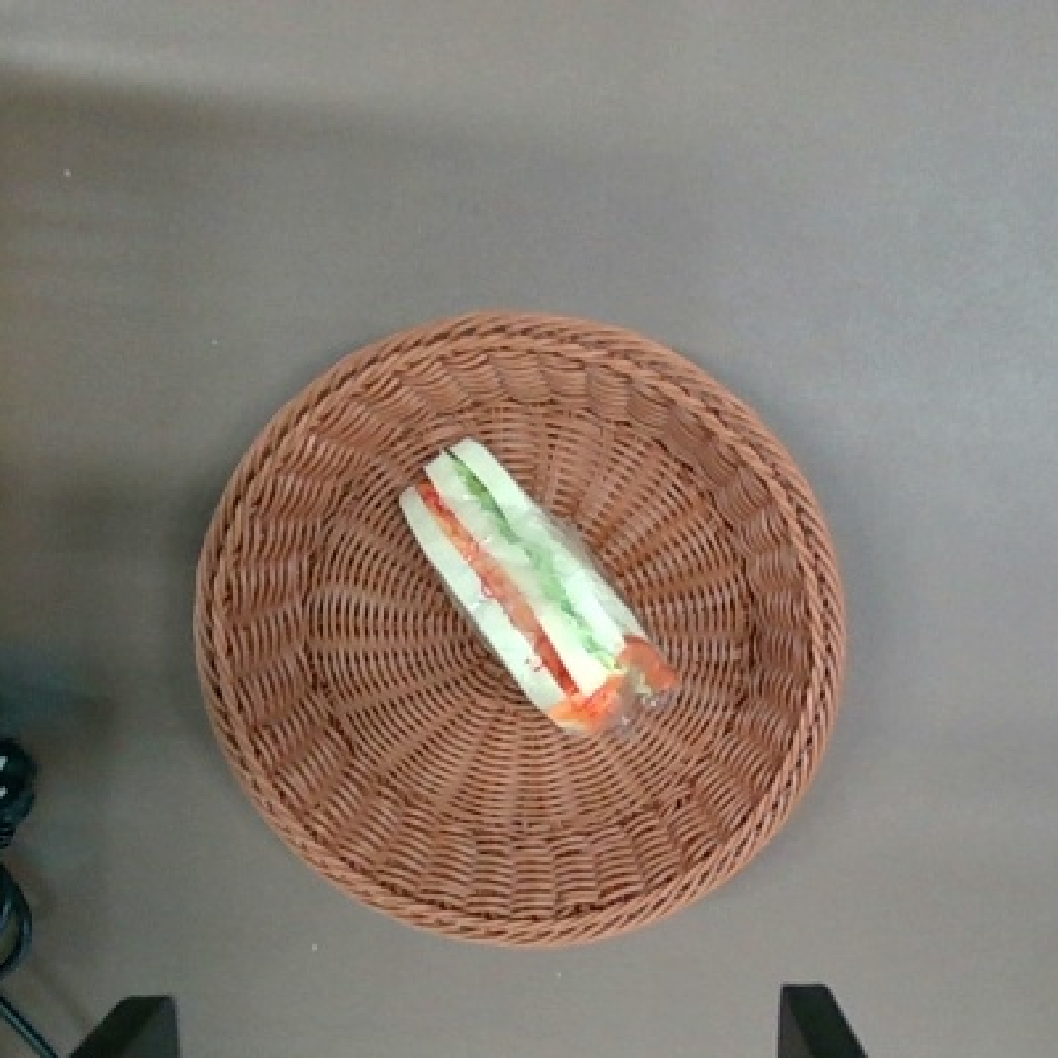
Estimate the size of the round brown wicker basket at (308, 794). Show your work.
Physical size ≈ 29.0 cm
Opposite edges: (197, 603), (842, 656)
Apparent size = sqrt((842 - 197)^2 + (656 - 603)^2) = 647 px
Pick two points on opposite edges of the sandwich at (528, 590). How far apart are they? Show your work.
Physical size ≈ 5.4 cm
Opposite edges: (478, 629), (584, 549)
Apparent size = sqrt((584 - 478)^2 + (629 - 549)^2) = 133 px
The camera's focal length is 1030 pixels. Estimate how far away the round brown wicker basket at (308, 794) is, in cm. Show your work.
Depth = focal length * physical size / apparent size = 1030 * 29.0 / 647 = 46.2 cm
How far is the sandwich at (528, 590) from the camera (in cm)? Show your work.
Depth = focal length * physical size / apparent size = 1030 * 5.4 / 133 = 41.8 cm
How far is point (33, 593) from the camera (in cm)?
50.9
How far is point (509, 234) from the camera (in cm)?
47.2
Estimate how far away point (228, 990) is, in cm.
56.2
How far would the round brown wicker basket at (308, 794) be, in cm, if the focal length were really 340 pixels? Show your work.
Depth = focal length * physical size / apparent size = 340 * 29.0 / 647 = 15.2 cm
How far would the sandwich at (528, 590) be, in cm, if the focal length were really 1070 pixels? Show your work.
Depth = focal length * physical size / apparent size = 1070 * 5.4 / 133 = 43.4 cm
